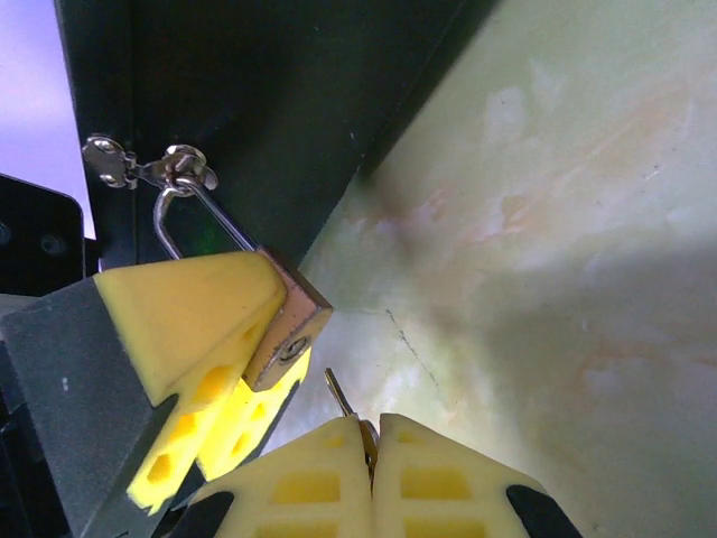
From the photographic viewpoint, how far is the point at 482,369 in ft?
0.35

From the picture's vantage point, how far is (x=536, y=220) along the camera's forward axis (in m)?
0.10

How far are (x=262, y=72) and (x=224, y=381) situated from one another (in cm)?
8.1

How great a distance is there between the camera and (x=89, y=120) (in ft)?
0.38

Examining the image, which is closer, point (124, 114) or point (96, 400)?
point (96, 400)

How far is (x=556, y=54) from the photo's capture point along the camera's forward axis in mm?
95

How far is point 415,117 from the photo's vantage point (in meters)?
0.14

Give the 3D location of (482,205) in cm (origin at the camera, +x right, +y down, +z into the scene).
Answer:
(3.1, -1.6, 11.2)

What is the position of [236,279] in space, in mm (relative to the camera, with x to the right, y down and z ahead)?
(-30, 2, 105)

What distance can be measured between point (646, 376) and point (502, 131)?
0.06m

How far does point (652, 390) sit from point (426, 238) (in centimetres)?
7.4

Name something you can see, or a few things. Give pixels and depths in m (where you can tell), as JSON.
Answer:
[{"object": "padlock", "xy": [289, 325], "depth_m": 0.108}, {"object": "key", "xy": [340, 398]}]

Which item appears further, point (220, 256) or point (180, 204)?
point (180, 204)

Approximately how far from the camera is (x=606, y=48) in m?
0.09

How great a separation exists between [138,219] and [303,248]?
71 millimetres

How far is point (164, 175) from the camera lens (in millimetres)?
133

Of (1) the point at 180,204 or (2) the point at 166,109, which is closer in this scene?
(2) the point at 166,109

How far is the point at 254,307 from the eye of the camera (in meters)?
0.10
